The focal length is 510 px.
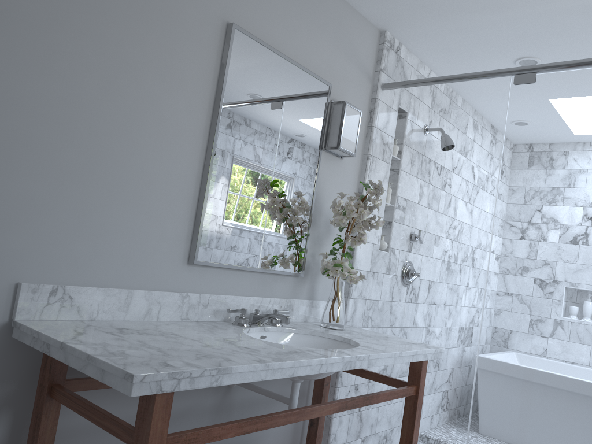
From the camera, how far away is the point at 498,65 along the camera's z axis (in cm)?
316

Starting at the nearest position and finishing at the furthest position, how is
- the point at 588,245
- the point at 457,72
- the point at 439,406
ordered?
1. the point at 457,72
2. the point at 439,406
3. the point at 588,245

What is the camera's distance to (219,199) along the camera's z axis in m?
2.06

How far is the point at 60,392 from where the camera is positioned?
1.48 m

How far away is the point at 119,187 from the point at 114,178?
0.04 m

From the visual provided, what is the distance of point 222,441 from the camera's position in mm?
2200

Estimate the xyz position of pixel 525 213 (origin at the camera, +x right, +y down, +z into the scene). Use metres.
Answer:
(2.99, -0.12, 6.69)

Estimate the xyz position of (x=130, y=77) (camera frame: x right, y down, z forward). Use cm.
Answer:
(-57, -49, 175)

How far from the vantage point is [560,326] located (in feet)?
18.8

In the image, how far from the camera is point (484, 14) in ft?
8.54

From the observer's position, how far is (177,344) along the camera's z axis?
150cm

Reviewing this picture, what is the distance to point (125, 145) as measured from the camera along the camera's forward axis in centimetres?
175

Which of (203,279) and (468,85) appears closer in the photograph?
(203,279)

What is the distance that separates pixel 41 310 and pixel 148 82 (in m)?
0.84

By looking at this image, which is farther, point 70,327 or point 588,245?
point 588,245

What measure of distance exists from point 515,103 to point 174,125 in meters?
5.96

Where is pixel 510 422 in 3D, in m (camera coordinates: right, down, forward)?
(2.08, 1.95, 4.97)

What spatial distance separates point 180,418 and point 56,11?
4.95ft

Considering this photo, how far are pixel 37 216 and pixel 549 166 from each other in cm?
677

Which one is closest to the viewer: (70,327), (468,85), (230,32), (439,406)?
(70,327)

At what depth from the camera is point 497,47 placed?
2.94 metres

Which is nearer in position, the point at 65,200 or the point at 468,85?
the point at 65,200

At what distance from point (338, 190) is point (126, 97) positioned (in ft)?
4.26
